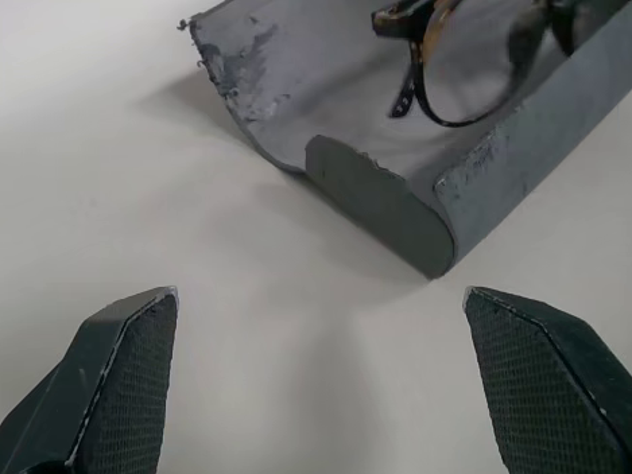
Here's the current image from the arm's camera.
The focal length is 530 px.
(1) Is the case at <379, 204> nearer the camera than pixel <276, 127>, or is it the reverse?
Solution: case at <379, 204>
